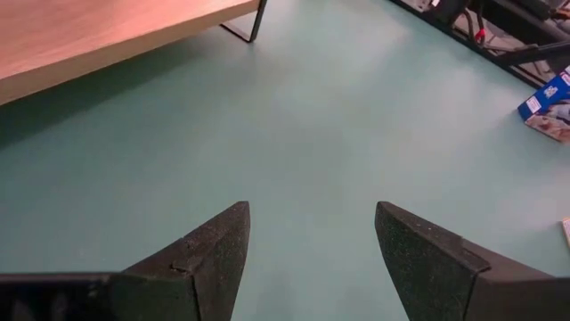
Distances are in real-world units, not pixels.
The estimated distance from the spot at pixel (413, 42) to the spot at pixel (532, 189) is 27.6cm.
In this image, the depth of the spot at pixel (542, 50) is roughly 50.0cm.
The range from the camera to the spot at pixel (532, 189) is 30.7cm.
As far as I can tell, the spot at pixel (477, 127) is 35.4cm from the camera.
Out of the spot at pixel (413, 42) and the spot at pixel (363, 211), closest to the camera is the spot at pixel (363, 211).
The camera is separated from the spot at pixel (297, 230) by 17.4cm.
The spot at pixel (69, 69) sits 13.8cm from the camera.
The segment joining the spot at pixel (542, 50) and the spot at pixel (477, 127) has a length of 29.9cm.
